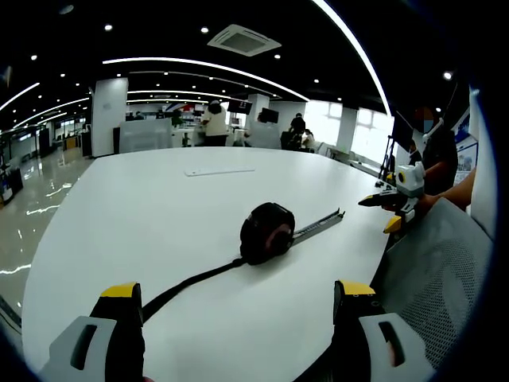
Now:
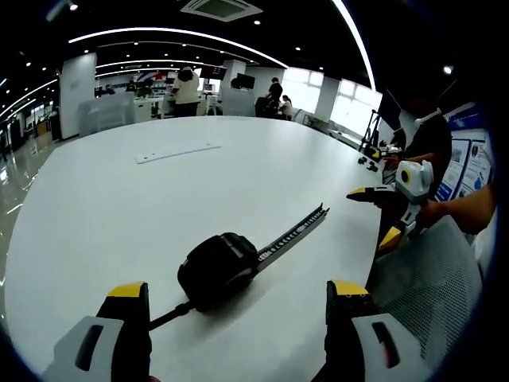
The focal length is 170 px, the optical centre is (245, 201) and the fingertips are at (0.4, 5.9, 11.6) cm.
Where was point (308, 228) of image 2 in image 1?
[328, 223]
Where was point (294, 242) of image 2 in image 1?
[317, 231]
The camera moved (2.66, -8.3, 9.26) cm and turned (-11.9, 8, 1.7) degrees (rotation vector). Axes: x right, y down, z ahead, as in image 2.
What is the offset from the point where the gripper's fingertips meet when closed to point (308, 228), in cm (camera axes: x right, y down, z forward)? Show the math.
Same point in image 1: (328, 223)
Lens distortion: small
Without the rotation = (328, 223) rotated by (11.9, -8, -1.7) degrees = (300, 185)
Disparity in y = 185 - 228 = -43 px
Pixels from centre = 185 - 201 = -16 px
Depth = (focal length × move down - pixels from centre × move ahead) / disparity = (170 × (-8.3) - (-16) × 9.26) / (-43) = (-1411 - (-148.16)) / (-43) = -1262.84 / (-43) = 29.4 cm
Right of the camera ≈ 11.5 cm
Down from the camera ≈ 4.8 cm
Offset = (right, down, depth) - fingertips = (11.5, 4.8, 29.4) - (0.4, 5.9, 11.6) = (11.1, -1.1, 17.8) cm
Is that point where the fingertips would close? no
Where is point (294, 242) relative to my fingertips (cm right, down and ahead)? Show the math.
Same point in image 1: (317, 231)
Lens distortion: small
Without the rotation = (317, 231) rotated by (11.9, -8, -1.7) degrees = (290, 193)
Disparity in y = 193 - 242 = -49 px
Pixels from centre = 193 - 201 = -8 px
Depth = (focal length × move down - pixels from centre × move ahead) / disparity = (170 × (-8.3) - (-8) × 9.26) / (-49) = (-1411 - (-74.08)) / (-49) = -1336.92 / (-49) = 27.3 cm
Right of the camera ≈ 8.4 cm
Down from the camera ≈ 6.8 cm
Offset = (right, down, depth) - fingertips = (8.4, 6.8, 27.3) - (0.4, 5.9, 11.6) = (8.0, 0.9, 15.7) cm
Is that point where the fingertips would close? no
